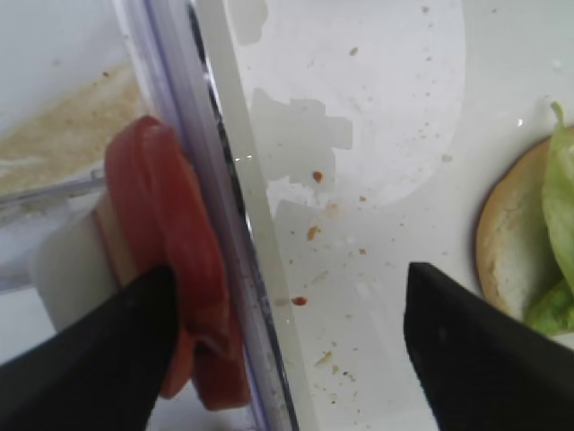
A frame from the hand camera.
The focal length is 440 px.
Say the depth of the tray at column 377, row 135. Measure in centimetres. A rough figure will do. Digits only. 16
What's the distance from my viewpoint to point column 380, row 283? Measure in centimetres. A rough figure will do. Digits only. 19
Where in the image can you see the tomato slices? column 199, row 260
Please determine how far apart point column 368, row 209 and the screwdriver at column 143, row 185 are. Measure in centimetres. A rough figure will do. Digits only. can't see any screwdriver
